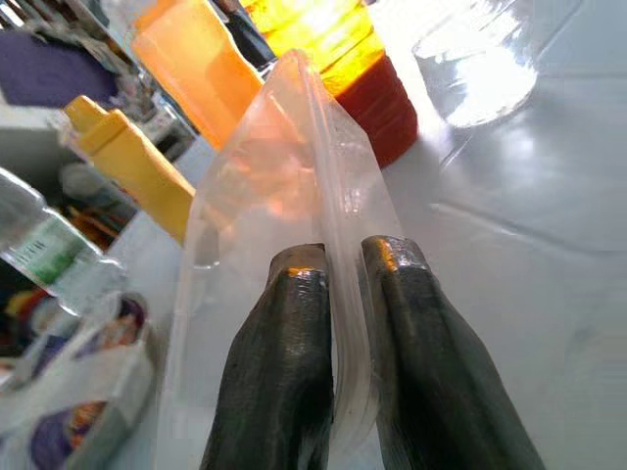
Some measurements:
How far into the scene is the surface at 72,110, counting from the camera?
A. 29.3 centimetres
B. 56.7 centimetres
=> A
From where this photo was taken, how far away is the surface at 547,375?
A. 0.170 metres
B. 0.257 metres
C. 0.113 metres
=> C
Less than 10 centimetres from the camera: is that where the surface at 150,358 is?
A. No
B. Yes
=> A
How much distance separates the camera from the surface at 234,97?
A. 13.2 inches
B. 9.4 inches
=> B
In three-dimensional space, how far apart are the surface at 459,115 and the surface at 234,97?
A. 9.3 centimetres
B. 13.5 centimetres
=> B
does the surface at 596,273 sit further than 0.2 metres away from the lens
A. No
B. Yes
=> A
